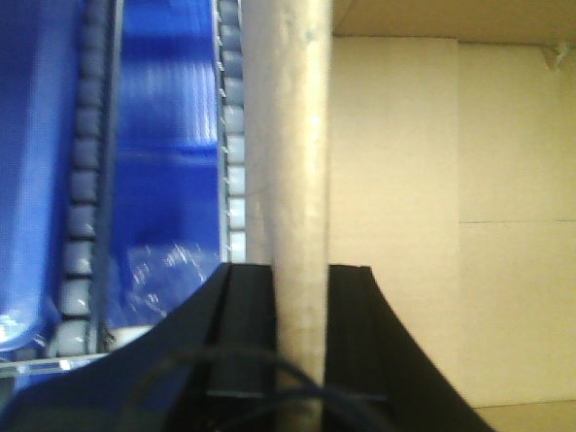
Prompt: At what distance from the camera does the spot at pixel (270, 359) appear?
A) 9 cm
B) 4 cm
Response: A

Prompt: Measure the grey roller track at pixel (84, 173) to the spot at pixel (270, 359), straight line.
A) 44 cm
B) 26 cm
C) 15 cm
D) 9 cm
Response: A

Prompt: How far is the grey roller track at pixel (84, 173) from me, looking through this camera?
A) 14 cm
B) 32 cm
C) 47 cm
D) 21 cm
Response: C

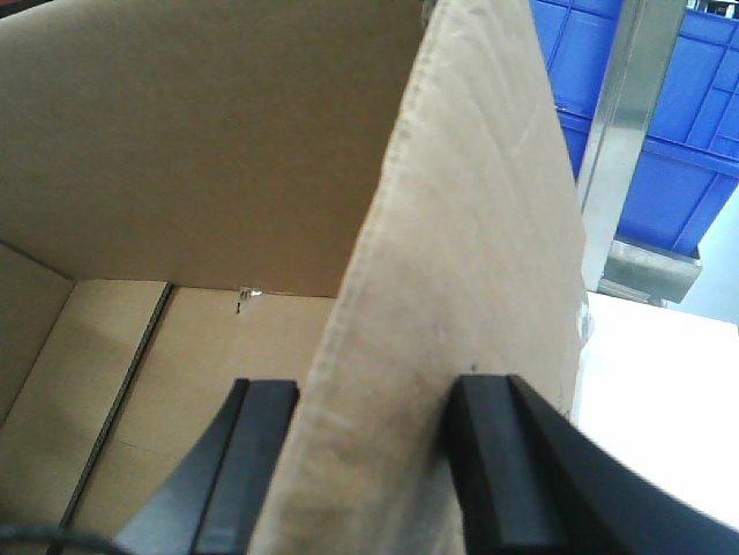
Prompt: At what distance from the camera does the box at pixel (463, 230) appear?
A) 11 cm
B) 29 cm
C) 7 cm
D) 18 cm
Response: A

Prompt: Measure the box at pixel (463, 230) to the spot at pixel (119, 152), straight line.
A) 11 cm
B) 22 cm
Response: B

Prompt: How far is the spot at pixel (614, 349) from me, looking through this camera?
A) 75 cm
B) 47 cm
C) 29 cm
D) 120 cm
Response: A

